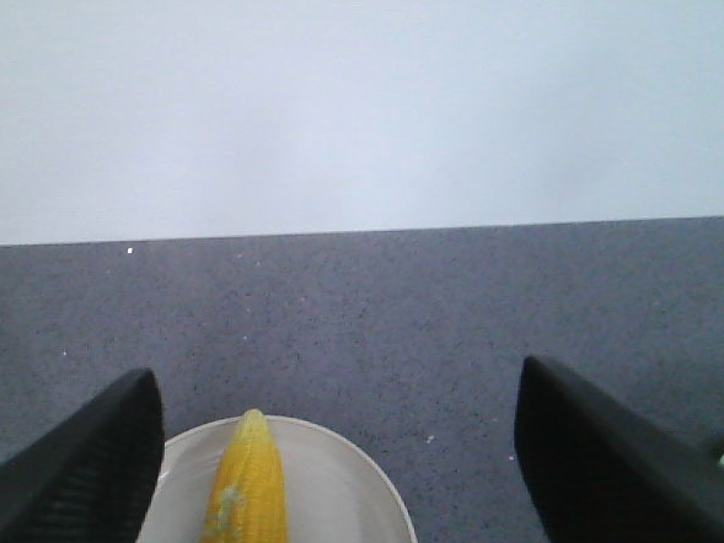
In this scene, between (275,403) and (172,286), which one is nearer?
(275,403)

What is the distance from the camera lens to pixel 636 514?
7.9 cm

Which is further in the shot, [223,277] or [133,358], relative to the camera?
[223,277]

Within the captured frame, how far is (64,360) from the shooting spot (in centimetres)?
48.7

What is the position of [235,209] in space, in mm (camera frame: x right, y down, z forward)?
(-131, -64, 621)

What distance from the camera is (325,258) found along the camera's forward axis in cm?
60.9

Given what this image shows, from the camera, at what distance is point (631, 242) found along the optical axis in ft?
2.20

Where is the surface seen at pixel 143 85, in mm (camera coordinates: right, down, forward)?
(-193, -164, 525)

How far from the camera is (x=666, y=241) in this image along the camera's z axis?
67.6 centimetres

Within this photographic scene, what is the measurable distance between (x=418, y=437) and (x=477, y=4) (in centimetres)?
36.6

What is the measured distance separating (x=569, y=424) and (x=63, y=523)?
0.240 feet

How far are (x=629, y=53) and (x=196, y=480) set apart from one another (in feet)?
1.73

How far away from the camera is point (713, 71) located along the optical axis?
60.2 cm

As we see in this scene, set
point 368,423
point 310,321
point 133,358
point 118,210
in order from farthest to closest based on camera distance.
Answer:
point 118,210 > point 310,321 > point 133,358 > point 368,423

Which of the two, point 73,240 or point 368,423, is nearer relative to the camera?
point 368,423

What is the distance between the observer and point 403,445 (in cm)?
44.5

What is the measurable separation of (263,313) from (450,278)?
18.7cm

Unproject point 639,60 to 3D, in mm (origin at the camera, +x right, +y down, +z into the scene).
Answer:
(262, -200, 583)

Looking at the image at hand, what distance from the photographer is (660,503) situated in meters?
0.07

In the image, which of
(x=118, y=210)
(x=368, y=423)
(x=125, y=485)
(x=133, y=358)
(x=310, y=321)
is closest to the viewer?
(x=125, y=485)

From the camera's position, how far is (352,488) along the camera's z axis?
0.40m

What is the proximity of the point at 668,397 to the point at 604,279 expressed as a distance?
148 millimetres

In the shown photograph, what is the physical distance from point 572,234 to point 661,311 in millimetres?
129
